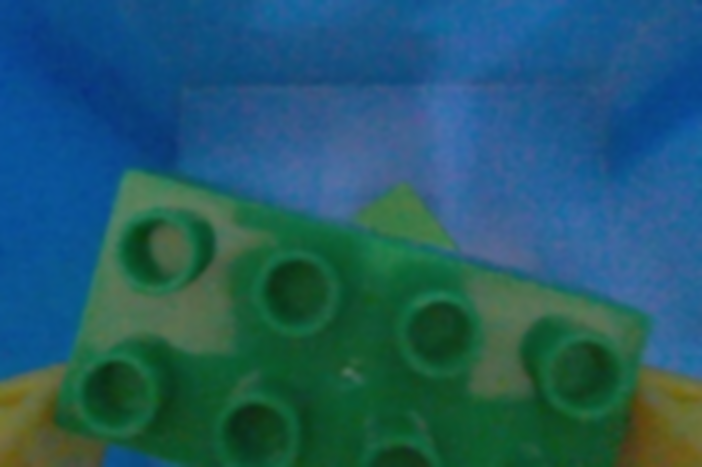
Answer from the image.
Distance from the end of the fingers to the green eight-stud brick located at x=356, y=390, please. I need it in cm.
approx 2.0 cm
